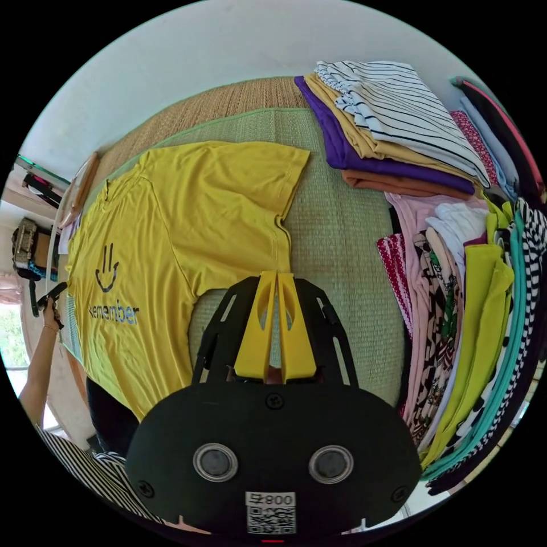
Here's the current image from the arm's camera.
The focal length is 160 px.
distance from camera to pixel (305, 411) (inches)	1.6
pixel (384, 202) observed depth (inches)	8.6
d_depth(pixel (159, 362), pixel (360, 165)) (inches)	2.5
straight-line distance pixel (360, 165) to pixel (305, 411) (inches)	9.9
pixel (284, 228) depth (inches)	9.1
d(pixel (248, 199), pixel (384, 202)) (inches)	9.2
